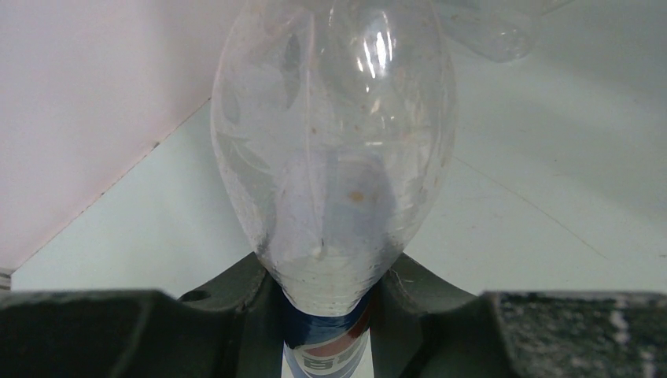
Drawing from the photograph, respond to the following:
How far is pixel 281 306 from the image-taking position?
90 mm

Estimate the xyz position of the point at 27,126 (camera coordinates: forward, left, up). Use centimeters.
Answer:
(52.9, 48.8, 10.0)

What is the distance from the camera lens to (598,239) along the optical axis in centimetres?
29.6

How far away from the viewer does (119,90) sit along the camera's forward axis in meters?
0.57

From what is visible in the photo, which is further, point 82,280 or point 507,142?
point 82,280

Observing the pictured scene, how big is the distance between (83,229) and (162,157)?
190mm

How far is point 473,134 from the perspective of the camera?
39.2cm

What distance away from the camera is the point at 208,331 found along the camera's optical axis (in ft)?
0.15

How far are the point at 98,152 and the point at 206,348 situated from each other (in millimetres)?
698

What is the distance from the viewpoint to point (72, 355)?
0.03 m

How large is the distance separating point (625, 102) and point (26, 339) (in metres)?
0.46

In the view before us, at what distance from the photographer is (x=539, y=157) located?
1.149 ft

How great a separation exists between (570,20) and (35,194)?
0.87 metres

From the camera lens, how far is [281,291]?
0.09 meters

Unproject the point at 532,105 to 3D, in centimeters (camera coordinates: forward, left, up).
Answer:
(38.1, -22.4, 9.6)

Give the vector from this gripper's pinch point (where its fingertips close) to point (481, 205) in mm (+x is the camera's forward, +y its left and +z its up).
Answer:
(200, -154, 1)

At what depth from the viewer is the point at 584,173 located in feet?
1.07

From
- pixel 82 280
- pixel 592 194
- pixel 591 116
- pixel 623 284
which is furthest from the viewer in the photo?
pixel 82 280

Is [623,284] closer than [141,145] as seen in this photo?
Yes

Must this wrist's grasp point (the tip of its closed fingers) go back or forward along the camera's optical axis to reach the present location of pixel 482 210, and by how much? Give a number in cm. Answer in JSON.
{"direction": "forward", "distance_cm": 19.7}

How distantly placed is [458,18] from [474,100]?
160 mm

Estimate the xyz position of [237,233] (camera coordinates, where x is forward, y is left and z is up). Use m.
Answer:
(0.458, 0.133, -0.059)

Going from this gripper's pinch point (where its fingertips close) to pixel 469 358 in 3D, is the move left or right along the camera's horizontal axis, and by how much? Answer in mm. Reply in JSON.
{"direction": "right", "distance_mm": 17}

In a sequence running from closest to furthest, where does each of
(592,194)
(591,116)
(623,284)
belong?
(623,284)
(592,194)
(591,116)

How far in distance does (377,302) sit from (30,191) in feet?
2.40

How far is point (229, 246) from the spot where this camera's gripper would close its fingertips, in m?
0.34

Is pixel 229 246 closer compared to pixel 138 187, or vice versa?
pixel 229 246
